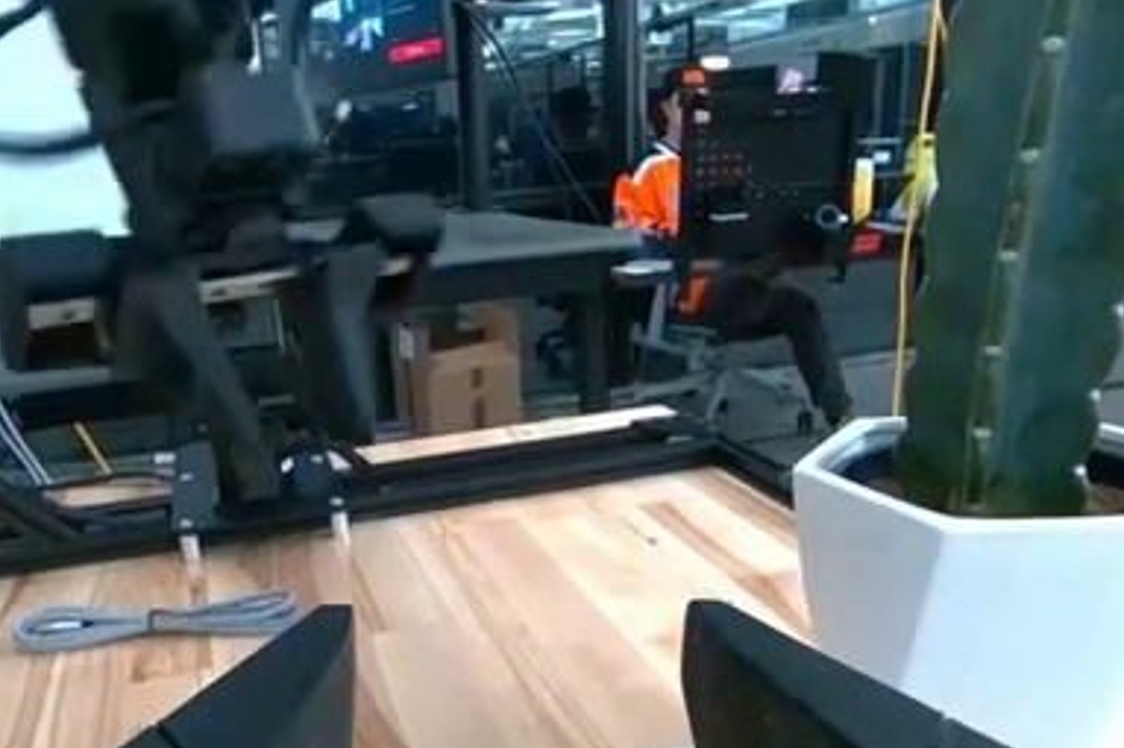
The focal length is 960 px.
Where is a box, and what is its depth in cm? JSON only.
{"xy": [459, 376], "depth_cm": 347.9}
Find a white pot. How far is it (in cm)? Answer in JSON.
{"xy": [1019, 620], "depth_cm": 31.3}
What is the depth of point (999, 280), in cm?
31.9
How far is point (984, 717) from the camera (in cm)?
33.3
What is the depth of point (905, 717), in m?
0.075
